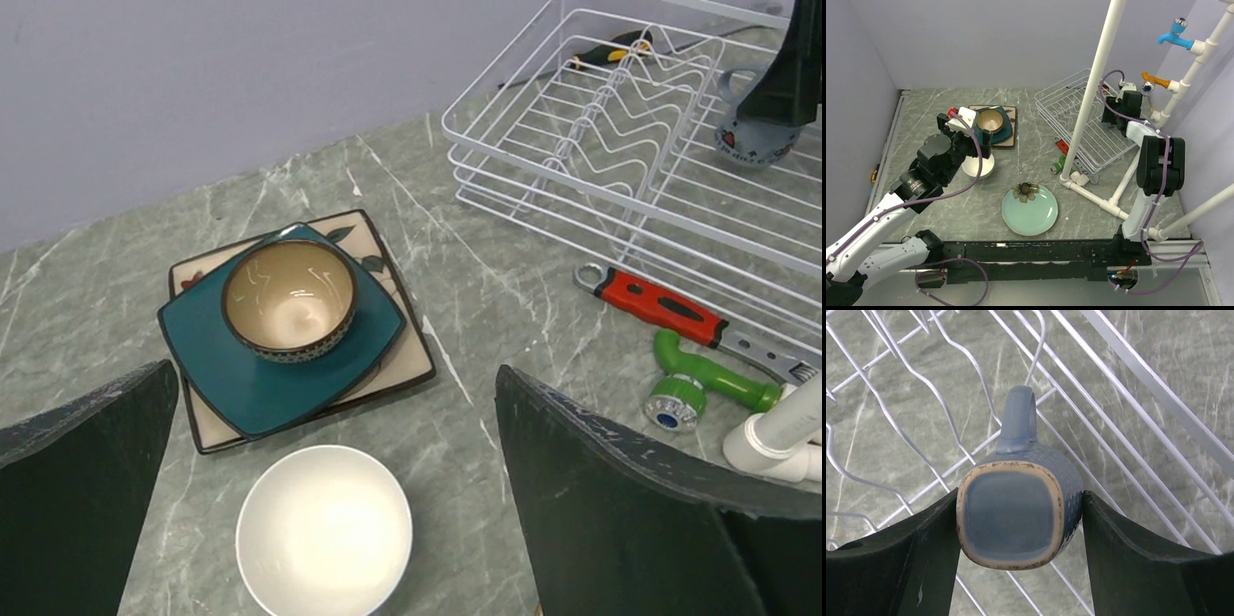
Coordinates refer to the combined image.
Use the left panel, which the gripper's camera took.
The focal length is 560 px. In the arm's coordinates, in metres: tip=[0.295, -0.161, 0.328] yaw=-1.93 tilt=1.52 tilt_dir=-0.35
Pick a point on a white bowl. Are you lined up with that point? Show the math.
White bowl: at (324, 529)
Where the gripper would land if lowered straight down: (382, 578)
Error right in the picture ≈ -0.043 m
Error up in the picture ≈ 0.035 m
Picture right, in the arm's axes = (cos(yaw), sin(yaw)) = (cos(-1.93), sin(-1.93)) = (-0.352, -0.936)
Picture up, in the arm's axes = (-sin(yaw), cos(yaw)) = (0.936, -0.352)
Move = error right × picture right + error up × picture up = -0.043 × (-0.352, -0.936) + 0.035 × (0.936, -0.352) = (0.048, 0.028) m
New position = tip + move = (0.295, -0.161) + (0.048, 0.028) = (0.343, -0.133) m
Length of the move = √(0.048² + 0.028²) = 0.056 m
Lined up (within 0.02 m)? 0.056 ≥ 0.02, so no
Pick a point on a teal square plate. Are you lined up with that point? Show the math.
Teal square plate: at (212, 346)
Where the gripper would land if lowered straight down: (382, 578)
Error right in the picture ≈ -0.146 m
Error up in the picture ≈ 0.185 m
Picture right, in the arm's axes = (cos(yaw), sin(yaw)) = (cos(-1.93), sin(-1.93)) = (-0.352, -0.936)
Picture up, in the arm's axes = (-sin(yaw), cos(yaw)) = (0.936, -0.352)
Move = error right × picture right + error up × picture up = -0.146 × (-0.352, -0.936) + 0.185 × (0.936, -0.352) = (0.225, 0.072) m
New position = tip + move = (0.295, -0.161) + (0.225, 0.072) = (0.520, -0.089) m
Length of the move = √(0.225² + 0.072²) = 0.236 m
Lined up (within 0.02 m)? 0.236 ≥ 0.02, so no
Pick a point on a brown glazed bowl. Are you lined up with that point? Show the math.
Brown glazed bowl: at (289, 298)
Where the gripper would land if lowered straight down: (382, 578)
Error right in the picture ≈ -0.078 m
Error up in the picture ≈ 0.225 m
Picture right, in the arm's axes = (cos(yaw), sin(yaw)) = (cos(-1.93), sin(-1.93)) = (-0.352, -0.936)
Picture up, in the arm's axes = (-sin(yaw), cos(yaw)) = (0.936, -0.352)
Move = error right × picture right + error up × picture up = -0.078 × (-0.352, -0.936) + 0.225 × (0.936, -0.352) = (0.238, -0.006) m
New position = tip + move = (0.295, -0.161) + (0.238, -0.006) = (0.533, -0.167) m
Length of the move = √(0.238² + (-0.006)²) = 0.238 m
Lined up (within 0.02 m)? 0.238 ≥ 0.02, so no
